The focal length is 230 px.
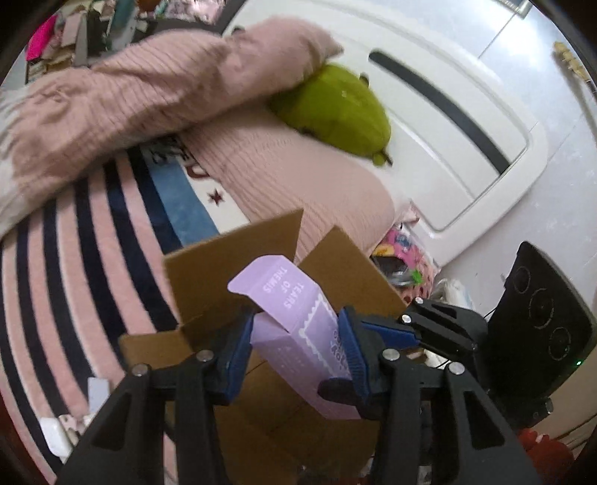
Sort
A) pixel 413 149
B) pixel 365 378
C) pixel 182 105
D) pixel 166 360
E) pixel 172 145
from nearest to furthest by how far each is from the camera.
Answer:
pixel 365 378
pixel 166 360
pixel 182 105
pixel 172 145
pixel 413 149

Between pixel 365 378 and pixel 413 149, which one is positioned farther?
pixel 413 149

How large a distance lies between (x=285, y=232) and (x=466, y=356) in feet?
0.58

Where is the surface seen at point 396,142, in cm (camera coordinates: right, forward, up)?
(28.3, 56.0, 31.6)

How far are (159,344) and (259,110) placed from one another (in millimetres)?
571

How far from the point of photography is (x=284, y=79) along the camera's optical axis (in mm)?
386

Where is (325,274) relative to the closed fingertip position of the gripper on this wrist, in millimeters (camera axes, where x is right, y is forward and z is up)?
(28, 93, 14)

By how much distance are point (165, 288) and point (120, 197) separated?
193mm

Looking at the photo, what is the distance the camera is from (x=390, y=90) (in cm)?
51.0

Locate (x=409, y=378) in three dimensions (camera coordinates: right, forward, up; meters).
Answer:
(0.036, 0.059, -0.041)

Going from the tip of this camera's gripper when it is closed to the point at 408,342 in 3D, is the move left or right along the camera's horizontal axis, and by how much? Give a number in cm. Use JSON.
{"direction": "right", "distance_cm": 6.5}

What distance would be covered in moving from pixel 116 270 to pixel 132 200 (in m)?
0.14

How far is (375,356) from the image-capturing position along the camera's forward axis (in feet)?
0.24

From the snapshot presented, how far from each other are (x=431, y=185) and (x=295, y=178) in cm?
40.7

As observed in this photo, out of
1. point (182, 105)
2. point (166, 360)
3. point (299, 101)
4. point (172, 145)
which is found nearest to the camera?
point (166, 360)

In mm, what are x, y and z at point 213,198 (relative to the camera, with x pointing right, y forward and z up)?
(-153, 392, 99)

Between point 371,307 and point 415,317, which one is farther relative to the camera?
point 371,307

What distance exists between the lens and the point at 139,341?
10.2 cm

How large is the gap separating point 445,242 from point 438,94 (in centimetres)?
43.2

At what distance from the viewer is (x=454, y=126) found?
445 mm

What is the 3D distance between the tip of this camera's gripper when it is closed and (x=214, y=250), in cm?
7.0

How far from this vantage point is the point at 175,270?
0.13 m

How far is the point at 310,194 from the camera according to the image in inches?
14.86

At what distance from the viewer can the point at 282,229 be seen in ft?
0.64

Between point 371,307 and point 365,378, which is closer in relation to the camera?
point 365,378

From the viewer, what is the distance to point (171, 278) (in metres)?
0.13

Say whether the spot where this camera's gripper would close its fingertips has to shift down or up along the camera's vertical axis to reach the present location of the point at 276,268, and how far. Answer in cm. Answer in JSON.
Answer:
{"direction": "up", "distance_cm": 2.8}
